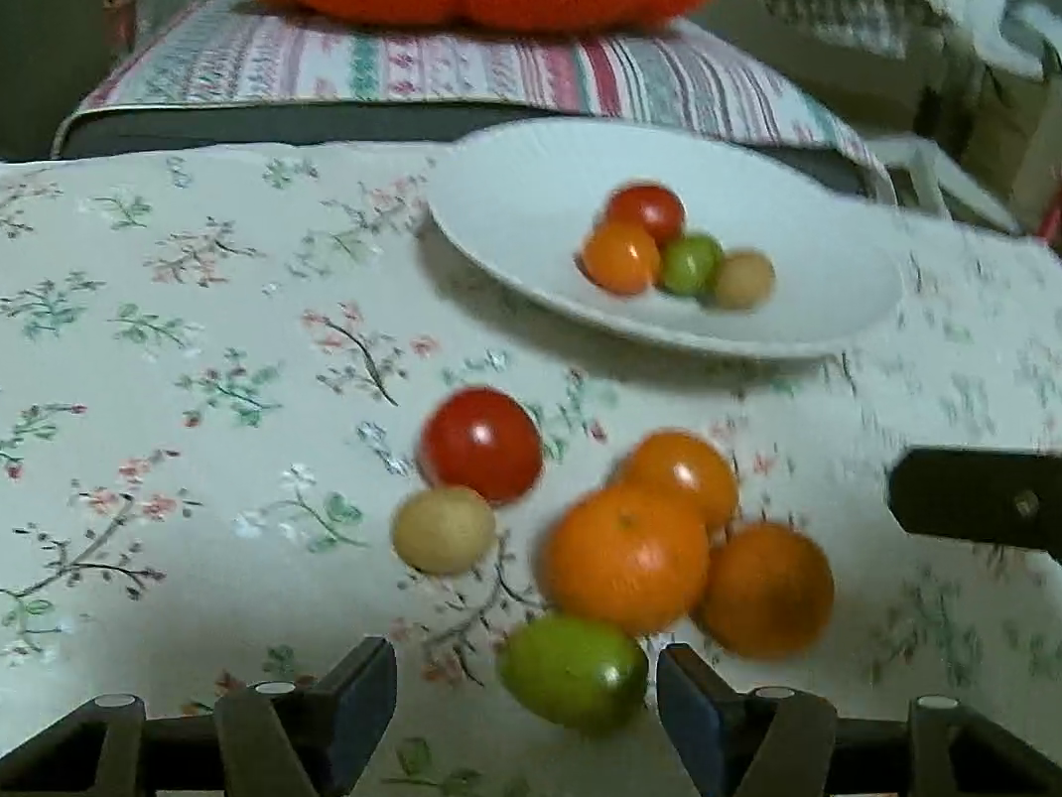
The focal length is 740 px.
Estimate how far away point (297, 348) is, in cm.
25.6
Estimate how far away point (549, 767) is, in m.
0.167
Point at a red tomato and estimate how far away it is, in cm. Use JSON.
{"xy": [478, 441], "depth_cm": 20.4}
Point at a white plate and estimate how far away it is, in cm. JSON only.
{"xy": [517, 195], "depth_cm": 32.5}
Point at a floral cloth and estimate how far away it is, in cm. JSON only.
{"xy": [114, 450], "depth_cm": 21.5}
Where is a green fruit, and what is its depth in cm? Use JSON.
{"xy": [578, 674], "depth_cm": 16.6}
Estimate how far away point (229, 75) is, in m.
0.358
